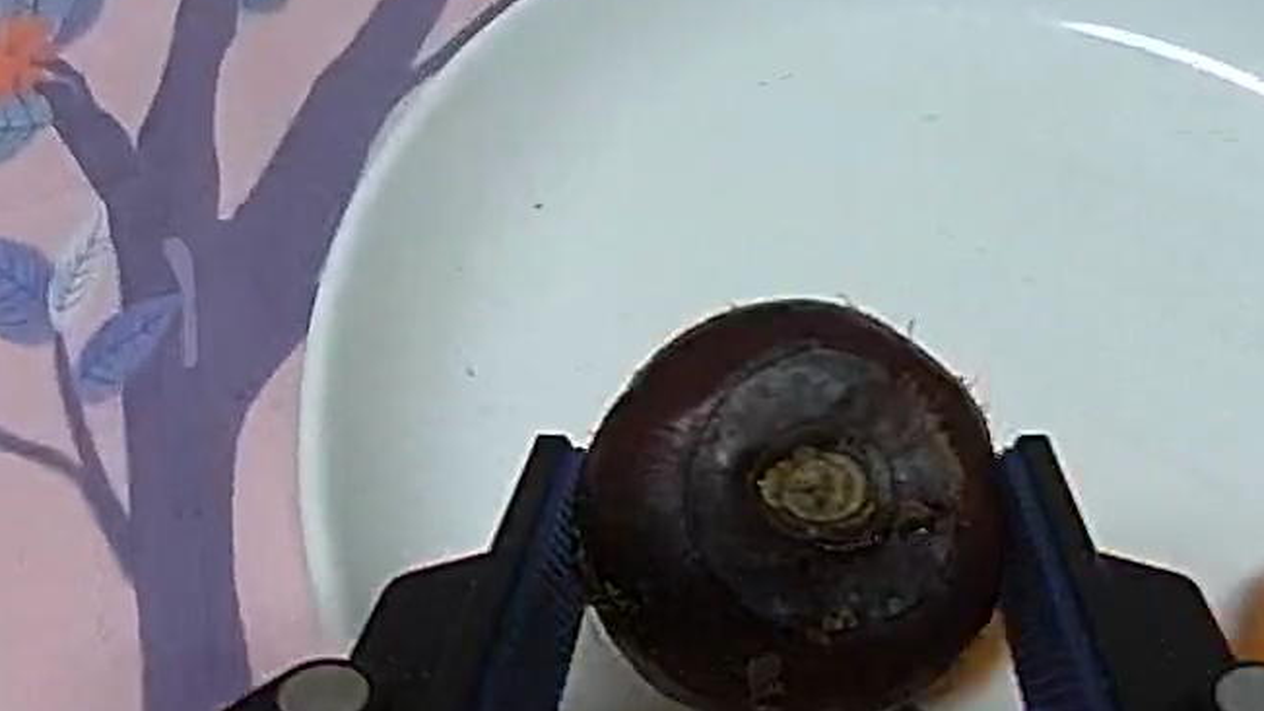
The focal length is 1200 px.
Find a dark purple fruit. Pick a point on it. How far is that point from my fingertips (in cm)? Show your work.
Where the fingertips would meet: pixel (785, 490), depth ≈ 13.1 cm
Dark purple fruit: pixel (787, 507), depth ≈ 10.8 cm
Ahead = object depth - fingertip depth = 10.8 - 13.1 = -2.3 cm
Right of the fingertips ≈ 0.0 cm
Down from the fingertips ≈ -0.4 cm
Distance = sqrt(ahead^2 + right^2 + down^2) = sqrt((-2.3)^2 + 0.0^2 + (-0.4)^2) = 2.3 cm
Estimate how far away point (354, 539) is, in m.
0.152
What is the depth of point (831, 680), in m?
0.104
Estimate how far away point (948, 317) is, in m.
0.223
